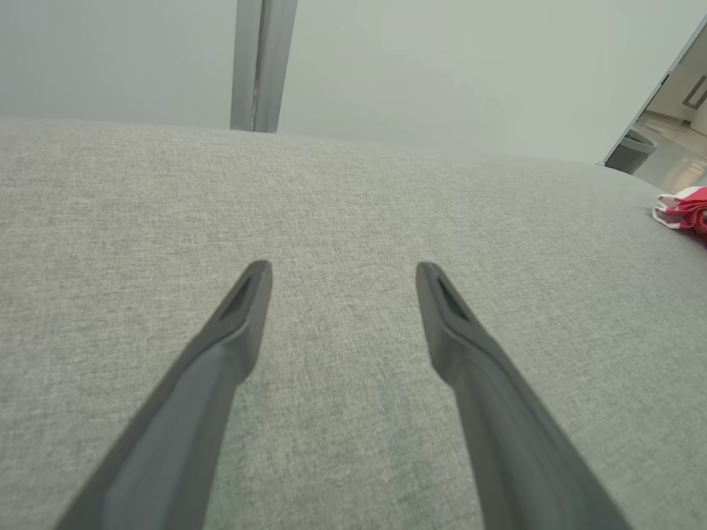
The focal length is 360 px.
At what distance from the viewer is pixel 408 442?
4.64 inches

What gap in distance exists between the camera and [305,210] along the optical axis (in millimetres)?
196

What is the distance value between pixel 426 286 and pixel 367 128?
609 millimetres

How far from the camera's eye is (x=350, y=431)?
0.376 feet

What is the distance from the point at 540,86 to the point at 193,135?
76.4 centimetres

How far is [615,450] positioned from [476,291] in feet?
0.270

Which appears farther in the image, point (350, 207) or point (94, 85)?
point (94, 85)

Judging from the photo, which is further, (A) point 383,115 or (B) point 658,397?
(A) point 383,115

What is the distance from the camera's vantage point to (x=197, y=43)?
1.475ft

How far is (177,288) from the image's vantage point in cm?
13.4

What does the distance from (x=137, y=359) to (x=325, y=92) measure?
558mm

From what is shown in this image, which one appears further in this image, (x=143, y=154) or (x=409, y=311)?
(x=143, y=154)

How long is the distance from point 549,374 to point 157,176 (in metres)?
0.215

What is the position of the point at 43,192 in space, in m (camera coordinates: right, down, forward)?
(-0.144, -0.034, 0.154)

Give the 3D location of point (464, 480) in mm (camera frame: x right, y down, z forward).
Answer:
(35, 68, 114)

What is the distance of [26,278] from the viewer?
4.68 inches

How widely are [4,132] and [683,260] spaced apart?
19.29 inches

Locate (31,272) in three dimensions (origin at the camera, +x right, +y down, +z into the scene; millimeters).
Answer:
(-117, 3, 121)

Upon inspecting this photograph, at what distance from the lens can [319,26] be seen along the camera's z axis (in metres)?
0.499

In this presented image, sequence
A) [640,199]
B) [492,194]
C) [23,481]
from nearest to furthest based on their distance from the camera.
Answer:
[23,481] → [492,194] → [640,199]

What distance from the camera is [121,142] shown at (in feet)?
0.680

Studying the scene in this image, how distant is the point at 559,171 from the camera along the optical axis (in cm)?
40.6

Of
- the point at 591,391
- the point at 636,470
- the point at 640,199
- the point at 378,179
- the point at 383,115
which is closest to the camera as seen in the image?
the point at 636,470
